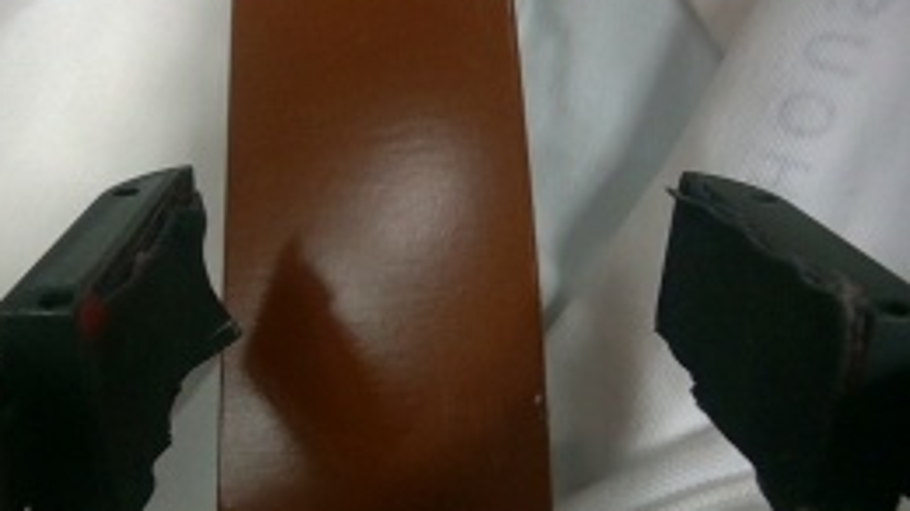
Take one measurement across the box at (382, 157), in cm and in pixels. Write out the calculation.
Actual span ~ 4.8 cm
Edge pixels: (229, 157), (526, 157)
Apparent span = 526 - 229 = 297 px
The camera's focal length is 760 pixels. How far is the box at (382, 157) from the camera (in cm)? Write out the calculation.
Depth = focal length * actual span / apparent span = 760 * 4.8 / 297 = 12.3 cm
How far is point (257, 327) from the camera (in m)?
0.116
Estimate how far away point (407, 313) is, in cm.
11.2
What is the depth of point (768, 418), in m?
0.078
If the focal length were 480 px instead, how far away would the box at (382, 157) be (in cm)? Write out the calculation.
Depth = focal length * actual span / apparent span = 480 * 4.8 / 297 = 7.8 cm
